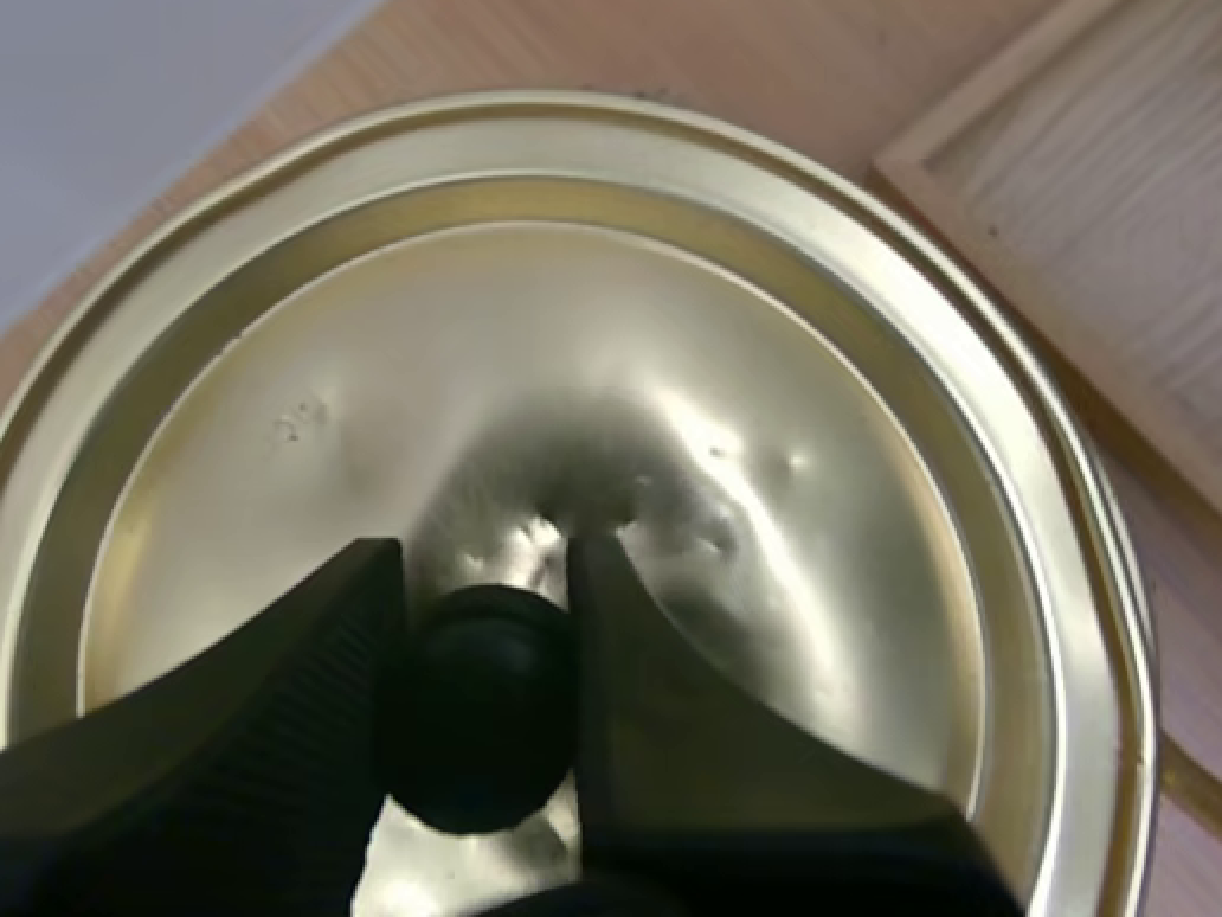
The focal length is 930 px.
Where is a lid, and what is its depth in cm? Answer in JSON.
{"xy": [481, 313], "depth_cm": 14.8}
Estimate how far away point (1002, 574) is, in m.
0.134
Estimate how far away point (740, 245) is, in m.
0.142
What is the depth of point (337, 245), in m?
0.148
